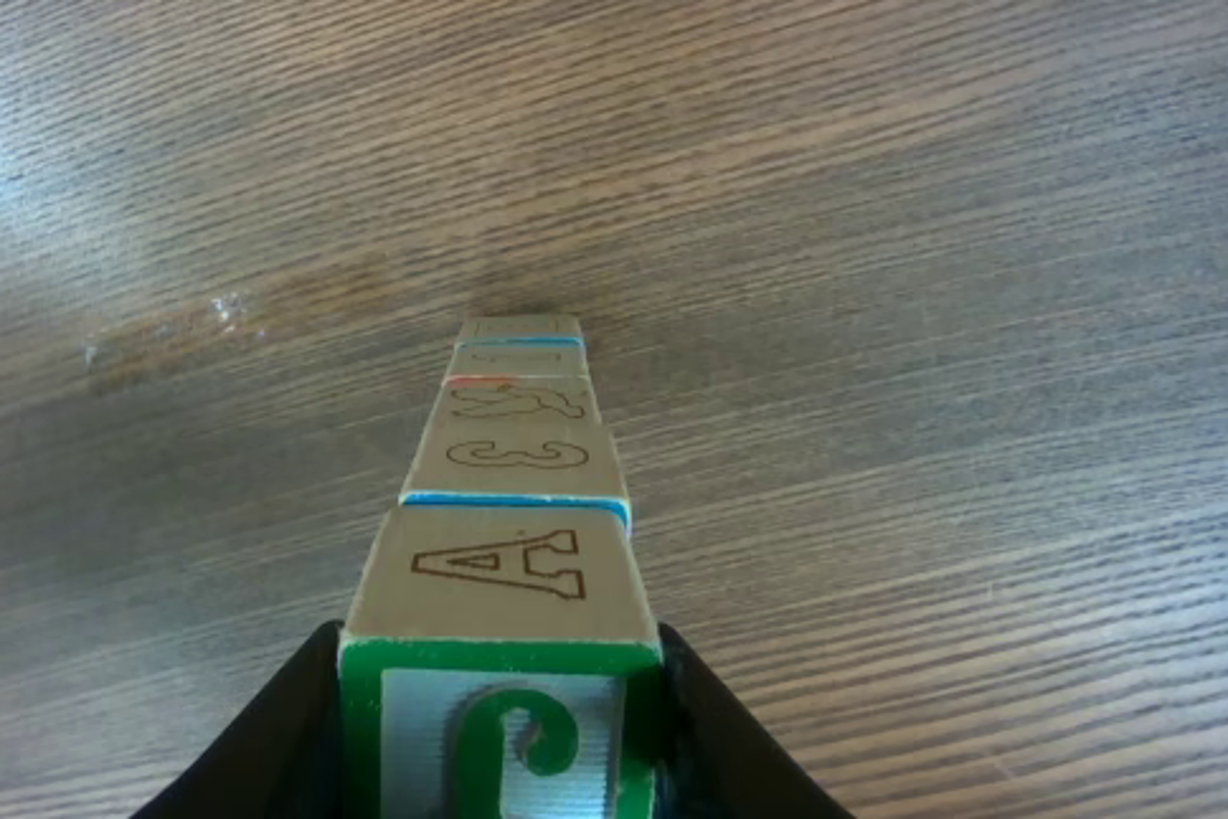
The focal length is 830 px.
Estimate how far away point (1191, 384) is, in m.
0.217
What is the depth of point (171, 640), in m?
0.251
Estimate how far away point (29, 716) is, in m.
0.260
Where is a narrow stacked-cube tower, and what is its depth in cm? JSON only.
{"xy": [498, 650], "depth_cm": 7.6}
